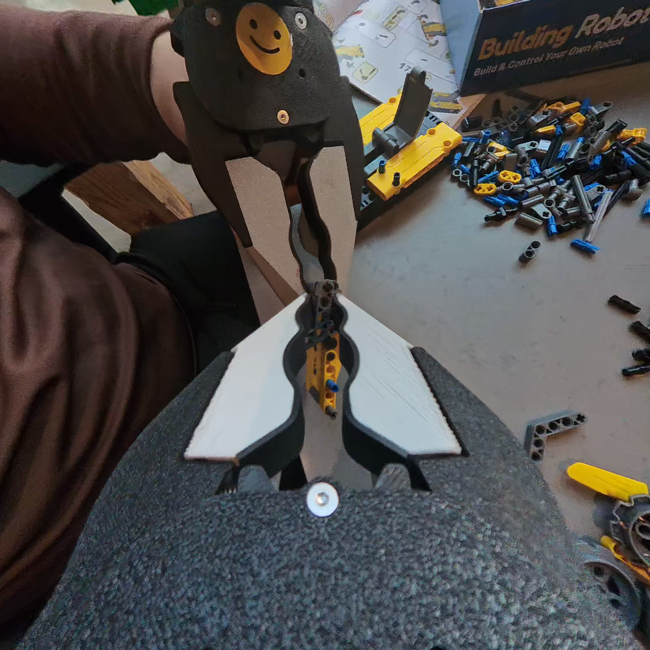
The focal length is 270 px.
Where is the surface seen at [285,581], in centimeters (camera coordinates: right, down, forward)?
(-0.6, 3.9, 4.2)

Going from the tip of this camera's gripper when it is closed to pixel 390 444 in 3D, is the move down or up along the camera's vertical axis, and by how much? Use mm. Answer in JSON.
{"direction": "down", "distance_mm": 43}

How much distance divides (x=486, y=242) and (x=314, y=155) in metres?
0.149

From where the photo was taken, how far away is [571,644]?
3.7cm

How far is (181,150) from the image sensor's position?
22.5 centimetres

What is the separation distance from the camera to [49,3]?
1.874 m

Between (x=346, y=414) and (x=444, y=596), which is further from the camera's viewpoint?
(x=346, y=414)

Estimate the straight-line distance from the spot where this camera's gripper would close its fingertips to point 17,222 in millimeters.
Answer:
285

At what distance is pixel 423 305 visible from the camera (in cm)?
20.8

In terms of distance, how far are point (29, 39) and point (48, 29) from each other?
1.7 cm

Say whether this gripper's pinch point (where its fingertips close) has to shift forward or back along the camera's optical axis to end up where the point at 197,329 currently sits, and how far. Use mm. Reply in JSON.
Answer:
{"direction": "forward", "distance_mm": 198}

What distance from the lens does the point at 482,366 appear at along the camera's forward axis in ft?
0.623

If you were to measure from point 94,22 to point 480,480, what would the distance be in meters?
0.331

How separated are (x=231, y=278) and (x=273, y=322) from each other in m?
0.304

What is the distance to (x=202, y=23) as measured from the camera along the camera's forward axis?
0.114m

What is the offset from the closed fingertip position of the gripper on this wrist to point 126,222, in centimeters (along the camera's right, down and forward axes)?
(-68.1, -33.7, 78.5)

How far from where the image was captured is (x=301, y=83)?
0.439 feet

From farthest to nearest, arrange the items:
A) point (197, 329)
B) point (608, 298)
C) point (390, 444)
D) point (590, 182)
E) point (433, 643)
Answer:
point (197, 329) > point (590, 182) > point (608, 298) > point (390, 444) > point (433, 643)

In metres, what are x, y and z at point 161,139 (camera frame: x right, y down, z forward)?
(-0.135, -0.153, 0.226)

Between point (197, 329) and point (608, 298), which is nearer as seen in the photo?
point (608, 298)

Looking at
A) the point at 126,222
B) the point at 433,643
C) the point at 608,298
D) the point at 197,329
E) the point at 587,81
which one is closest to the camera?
the point at 433,643

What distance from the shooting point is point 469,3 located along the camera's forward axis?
0.694 feet

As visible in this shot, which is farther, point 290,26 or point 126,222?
point 126,222

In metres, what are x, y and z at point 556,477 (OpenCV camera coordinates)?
(0.141, 0.093, 0.166)

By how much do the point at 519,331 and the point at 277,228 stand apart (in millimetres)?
178

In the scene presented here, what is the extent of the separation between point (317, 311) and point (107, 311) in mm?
222

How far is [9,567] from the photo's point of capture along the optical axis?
18.2cm
